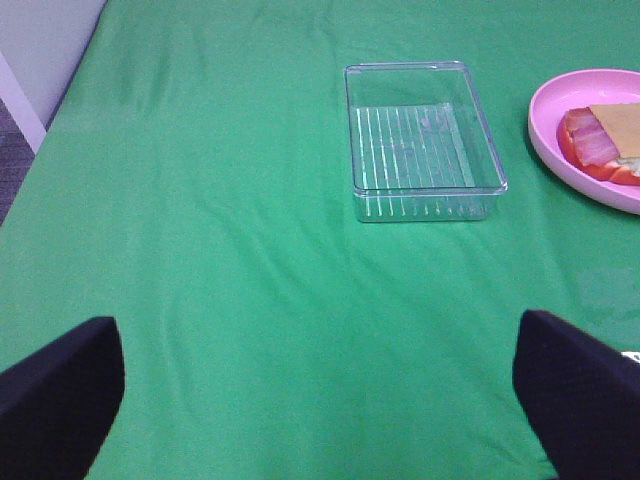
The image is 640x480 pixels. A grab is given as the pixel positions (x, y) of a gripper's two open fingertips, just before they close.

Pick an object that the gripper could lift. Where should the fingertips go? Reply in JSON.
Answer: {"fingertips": [[446, 125], [494, 126]]}

